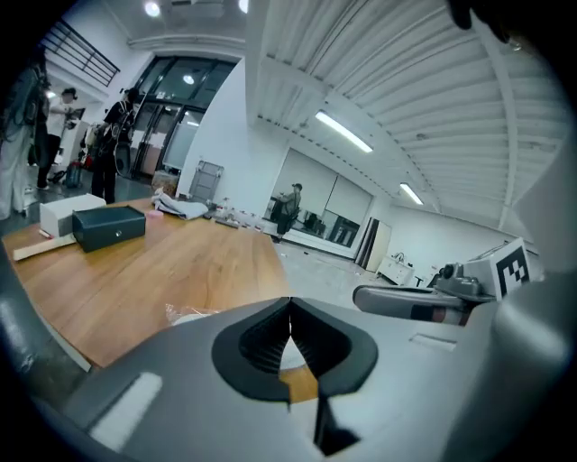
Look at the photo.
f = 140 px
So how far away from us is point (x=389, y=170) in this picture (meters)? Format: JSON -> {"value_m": 2.64}
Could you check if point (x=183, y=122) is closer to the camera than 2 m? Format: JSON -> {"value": false}
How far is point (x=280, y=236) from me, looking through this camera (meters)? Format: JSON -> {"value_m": 3.34}
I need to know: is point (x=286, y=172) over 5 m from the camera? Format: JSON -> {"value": false}
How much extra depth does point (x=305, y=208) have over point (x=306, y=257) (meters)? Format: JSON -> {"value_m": 0.62}
